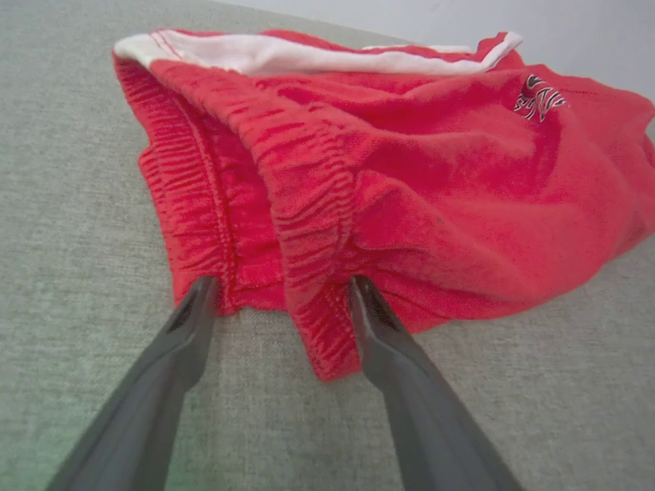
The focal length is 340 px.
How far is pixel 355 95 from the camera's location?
4.96 inches

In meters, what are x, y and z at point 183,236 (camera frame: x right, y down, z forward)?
(-0.044, -0.003, 0.099)

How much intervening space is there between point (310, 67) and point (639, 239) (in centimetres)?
17.9

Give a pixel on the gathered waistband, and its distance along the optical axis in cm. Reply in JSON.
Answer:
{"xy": [311, 204], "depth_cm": 8.1}

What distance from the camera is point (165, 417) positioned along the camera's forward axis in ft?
0.21

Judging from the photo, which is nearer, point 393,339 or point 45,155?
point 393,339

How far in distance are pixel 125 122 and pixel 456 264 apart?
0.14 metres

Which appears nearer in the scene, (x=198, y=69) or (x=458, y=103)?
(x=198, y=69)

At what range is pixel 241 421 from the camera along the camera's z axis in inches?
3.49

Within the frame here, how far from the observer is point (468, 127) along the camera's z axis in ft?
0.54

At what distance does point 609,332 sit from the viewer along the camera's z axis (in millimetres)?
140

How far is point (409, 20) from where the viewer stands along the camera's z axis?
43.1 centimetres

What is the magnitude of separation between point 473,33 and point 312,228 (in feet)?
1.65

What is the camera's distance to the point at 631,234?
0.17 metres

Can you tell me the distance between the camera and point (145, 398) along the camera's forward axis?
0.06m

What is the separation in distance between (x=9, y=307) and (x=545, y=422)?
0.541ft

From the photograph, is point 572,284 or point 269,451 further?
point 572,284

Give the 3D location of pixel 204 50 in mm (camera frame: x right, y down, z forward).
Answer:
(-42, -66, 109)
